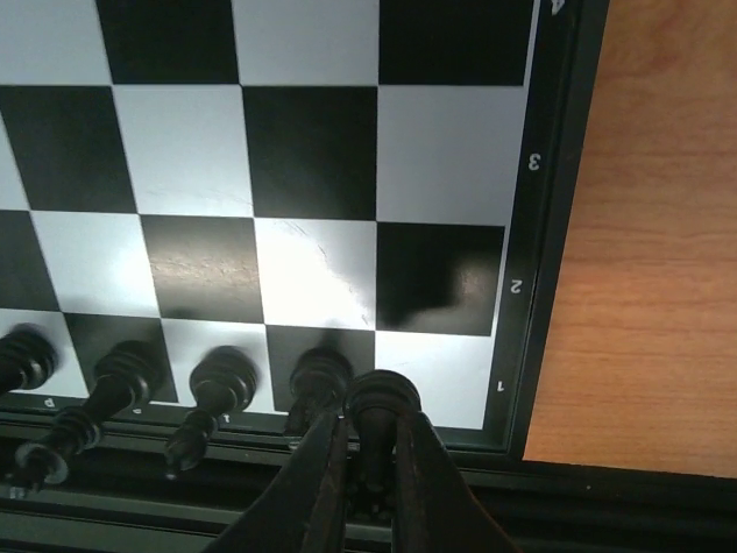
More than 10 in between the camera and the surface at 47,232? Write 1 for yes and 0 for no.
0
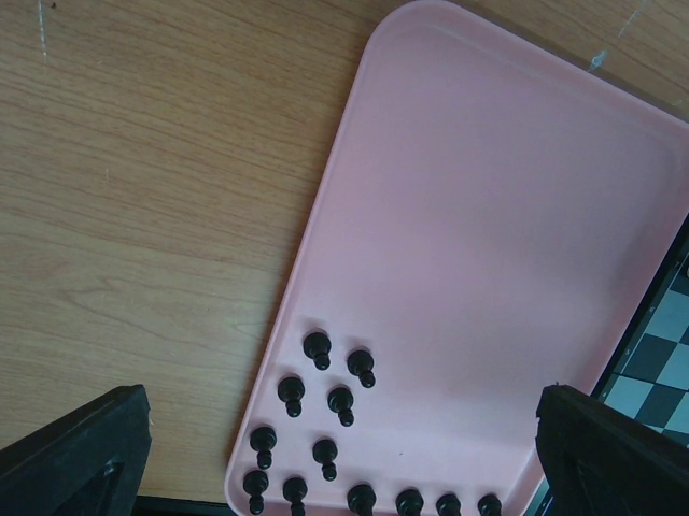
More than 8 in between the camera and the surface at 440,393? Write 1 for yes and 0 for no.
1
